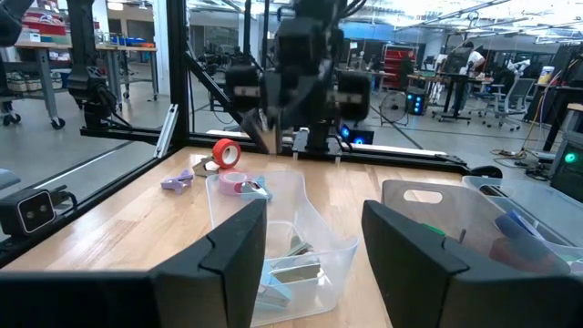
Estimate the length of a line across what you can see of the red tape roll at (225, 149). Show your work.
Physical size: about 6.3 cm
Edge pixels: (212, 153), (240, 153)
Size in pixels = 240 - 212 = 28 px
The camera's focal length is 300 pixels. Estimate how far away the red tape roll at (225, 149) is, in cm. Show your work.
Distance from the camera = focal length * physical size / size in pixels = 300 * 6.3 / 28 = 67.5 cm
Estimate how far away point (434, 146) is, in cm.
342.4
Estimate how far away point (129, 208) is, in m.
0.469
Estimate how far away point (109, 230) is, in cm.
40.7
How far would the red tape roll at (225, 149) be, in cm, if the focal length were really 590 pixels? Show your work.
Distance from the camera = focal length * physical size / size in pixels = 590 * 6.3 / 28 = 132.8 cm
